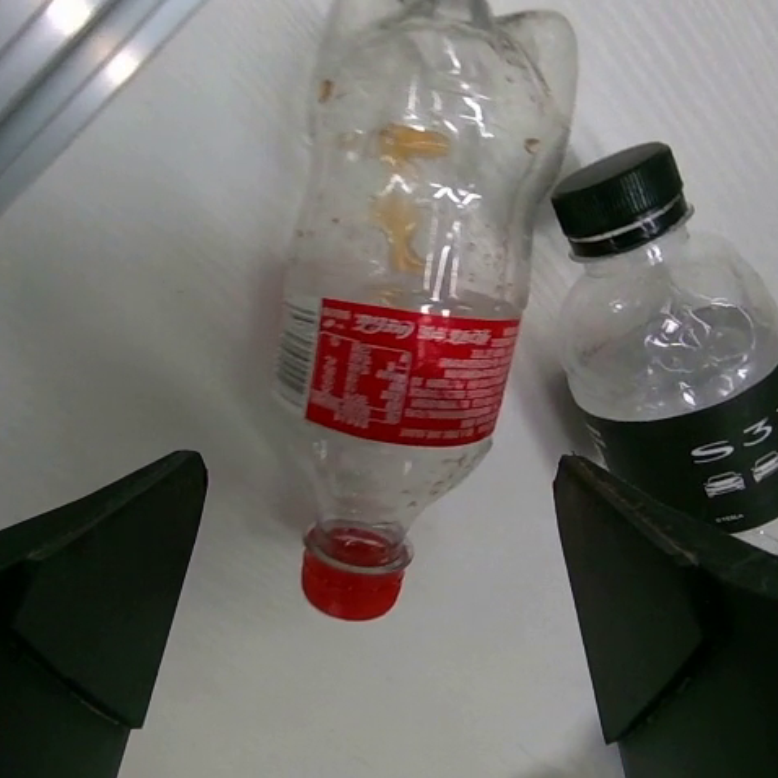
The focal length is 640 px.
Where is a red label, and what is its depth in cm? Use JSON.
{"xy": [402, 378], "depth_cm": 14.0}
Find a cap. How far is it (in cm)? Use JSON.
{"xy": [616, 204], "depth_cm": 15.3}
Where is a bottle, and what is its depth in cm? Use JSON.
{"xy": [684, 378], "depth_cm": 16.1}
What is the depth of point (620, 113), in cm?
18.8
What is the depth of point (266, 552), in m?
0.213
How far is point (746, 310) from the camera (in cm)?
15.9
